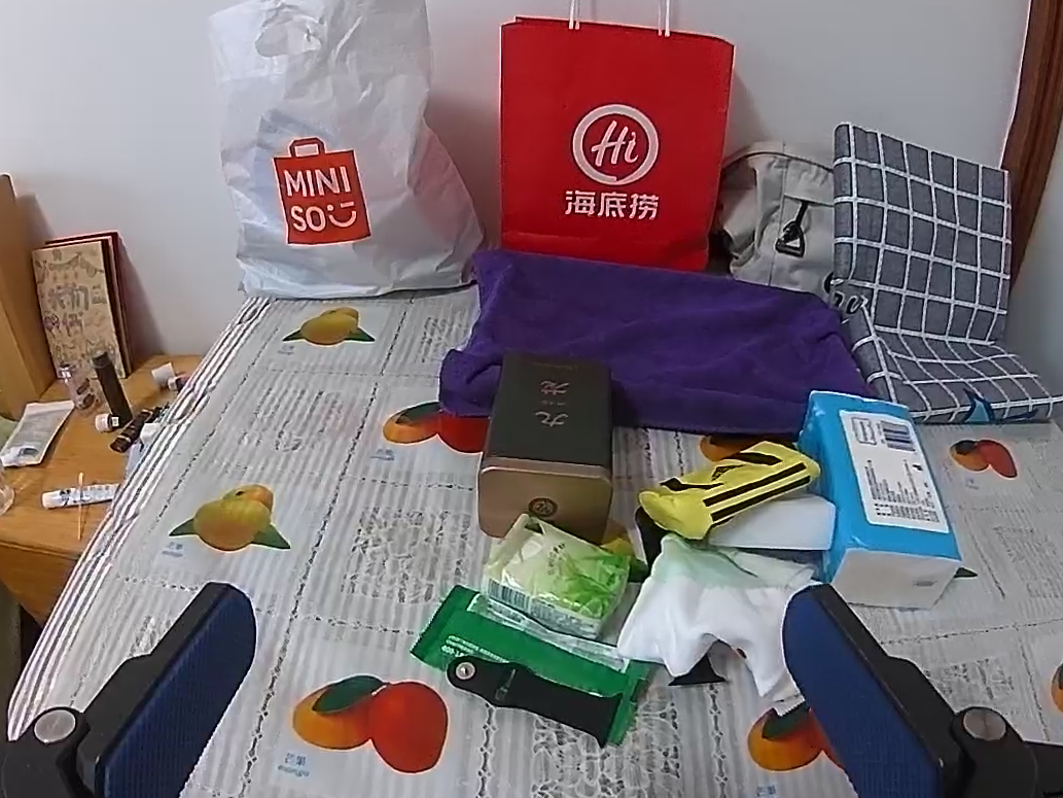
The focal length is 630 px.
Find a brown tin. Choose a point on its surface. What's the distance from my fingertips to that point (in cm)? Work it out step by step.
Where the fingertips would meet: pixel (520, 573), depth ≈ 13.1 cm
Brown tin: pixel (547, 456), depth ≈ 37.6 cm
Ahead = object depth - fingertip depth = 37.6 - 13.1 = 24.5 cm
Right of the fingertips ≈ 1.6 cm
Down from the fingertips ≈ -0.6 cm
Total distance = √(ahead² + right² + down²) = √(24.5² + 1.6² + (-0.6)²) = 24.6 cm
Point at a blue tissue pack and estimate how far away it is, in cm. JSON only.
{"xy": [882, 497], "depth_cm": 35.8}
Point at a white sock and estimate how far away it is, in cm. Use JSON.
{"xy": [722, 611], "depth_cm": 29.4}
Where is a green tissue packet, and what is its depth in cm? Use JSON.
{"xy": [558, 580], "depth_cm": 34.4}
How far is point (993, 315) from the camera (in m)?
0.591
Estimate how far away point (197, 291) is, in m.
0.812
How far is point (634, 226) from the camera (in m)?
0.638
